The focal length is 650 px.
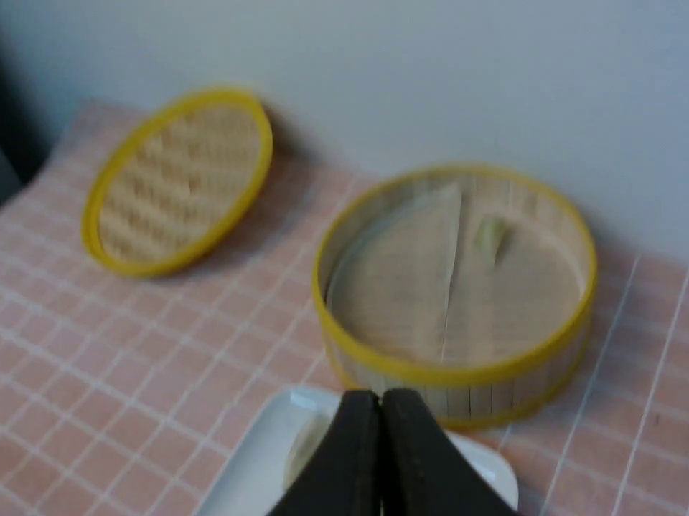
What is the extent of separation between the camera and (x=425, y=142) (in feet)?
2.078

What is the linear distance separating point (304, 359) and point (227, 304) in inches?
4.05

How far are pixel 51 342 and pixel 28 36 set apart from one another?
0.444 meters

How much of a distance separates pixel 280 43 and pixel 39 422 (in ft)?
1.331

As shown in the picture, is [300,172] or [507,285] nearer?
[507,285]

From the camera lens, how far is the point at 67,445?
54.0 centimetres

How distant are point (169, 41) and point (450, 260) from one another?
39.3 cm

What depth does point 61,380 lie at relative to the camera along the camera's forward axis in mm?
586

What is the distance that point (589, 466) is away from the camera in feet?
1.609

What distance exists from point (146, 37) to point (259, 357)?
15.31 inches

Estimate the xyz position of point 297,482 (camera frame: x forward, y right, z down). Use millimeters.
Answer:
(85, -6, 30)

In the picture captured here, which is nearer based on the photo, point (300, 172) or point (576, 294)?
point (576, 294)

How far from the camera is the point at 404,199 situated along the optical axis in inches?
23.83

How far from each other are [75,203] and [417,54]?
42.7 cm

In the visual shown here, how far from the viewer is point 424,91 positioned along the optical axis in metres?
0.585

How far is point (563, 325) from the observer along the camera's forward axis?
0.485 m

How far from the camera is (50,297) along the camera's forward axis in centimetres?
65.5

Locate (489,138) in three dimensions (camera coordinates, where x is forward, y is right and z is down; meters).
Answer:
(0.589, 0.131, -0.108)

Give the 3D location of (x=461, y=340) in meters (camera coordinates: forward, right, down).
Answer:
(0.517, 0.093, 0.065)

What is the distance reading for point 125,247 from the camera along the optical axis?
630 mm
